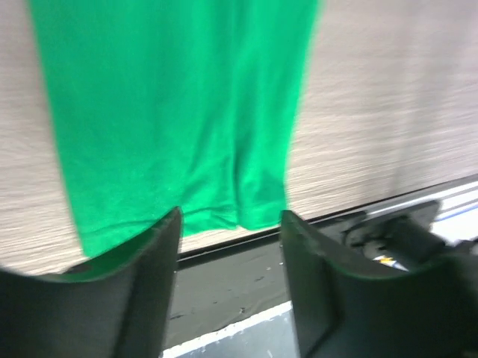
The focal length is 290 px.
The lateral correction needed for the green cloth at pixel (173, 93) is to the left.
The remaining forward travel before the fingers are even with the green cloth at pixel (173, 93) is 9.0 centimetres.
